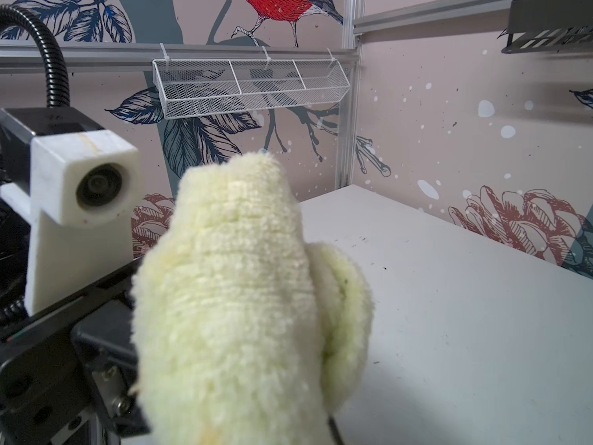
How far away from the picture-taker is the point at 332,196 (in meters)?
0.792

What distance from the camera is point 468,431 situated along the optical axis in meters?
0.290

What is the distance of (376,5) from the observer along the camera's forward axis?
67.3cm

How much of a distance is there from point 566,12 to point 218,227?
500 mm

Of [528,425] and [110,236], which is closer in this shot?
[110,236]

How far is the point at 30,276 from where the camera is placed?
0.357 feet

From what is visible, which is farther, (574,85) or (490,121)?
(490,121)

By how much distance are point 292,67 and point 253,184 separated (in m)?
0.641

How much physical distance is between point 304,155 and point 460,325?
0.559 m

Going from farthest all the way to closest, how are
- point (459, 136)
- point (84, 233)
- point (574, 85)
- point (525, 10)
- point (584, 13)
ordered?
point (459, 136), point (574, 85), point (525, 10), point (584, 13), point (84, 233)

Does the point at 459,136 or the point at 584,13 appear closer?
the point at 584,13

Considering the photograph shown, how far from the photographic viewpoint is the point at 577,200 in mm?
502

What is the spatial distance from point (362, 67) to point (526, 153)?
0.440 meters

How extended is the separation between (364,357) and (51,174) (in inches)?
4.59

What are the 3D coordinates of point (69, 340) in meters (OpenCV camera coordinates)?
(-0.100, 0.048, 0.111)

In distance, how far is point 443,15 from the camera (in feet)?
1.770

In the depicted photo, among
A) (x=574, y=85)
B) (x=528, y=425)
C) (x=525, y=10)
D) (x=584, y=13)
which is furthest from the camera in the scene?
(x=574, y=85)

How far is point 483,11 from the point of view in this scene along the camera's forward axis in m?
0.490

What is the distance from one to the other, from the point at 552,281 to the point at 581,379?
0.634 feet

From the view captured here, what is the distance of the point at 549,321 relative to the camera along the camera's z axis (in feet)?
1.354

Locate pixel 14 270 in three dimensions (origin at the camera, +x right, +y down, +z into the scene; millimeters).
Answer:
(-168, 26, 148)

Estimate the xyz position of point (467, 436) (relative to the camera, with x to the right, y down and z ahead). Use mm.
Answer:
(173, 203, 286)

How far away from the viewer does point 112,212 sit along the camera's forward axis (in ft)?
0.360
